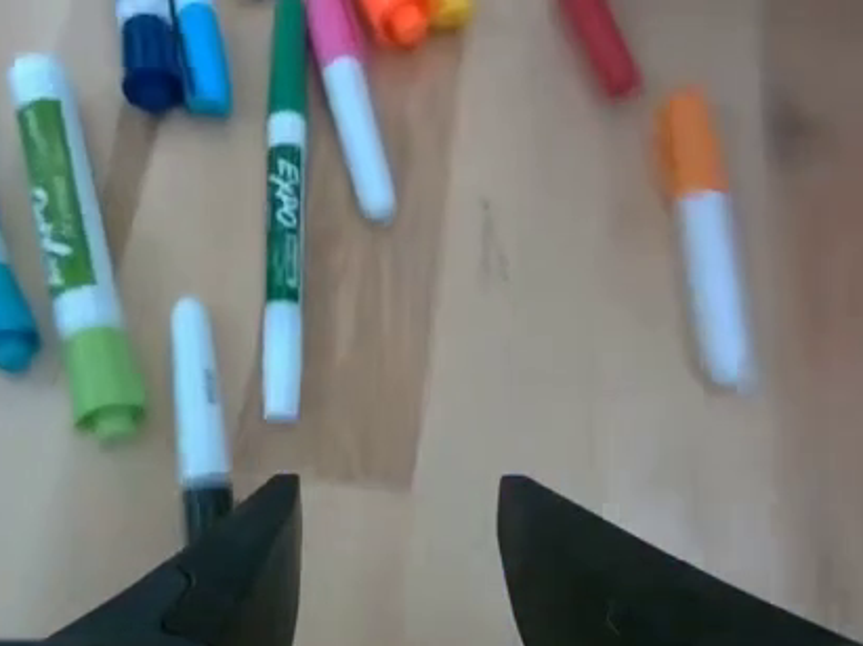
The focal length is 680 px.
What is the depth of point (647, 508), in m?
0.160
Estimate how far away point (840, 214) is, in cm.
18.1
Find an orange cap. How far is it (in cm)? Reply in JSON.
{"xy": [691, 147], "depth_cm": 18.1}
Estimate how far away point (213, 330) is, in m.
0.184
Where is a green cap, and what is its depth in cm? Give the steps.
Position in the image: (103, 380)
Endpoints: (95, 329), (116, 439)
Apparent span = sqrt((116 - 95)**2 + (439 - 329)**2) = 112 px
Actual span ~ 2.8 cm
Depth = focal length * actual span / apparent span = 680 * 2.8 / 112 = 17.0 cm
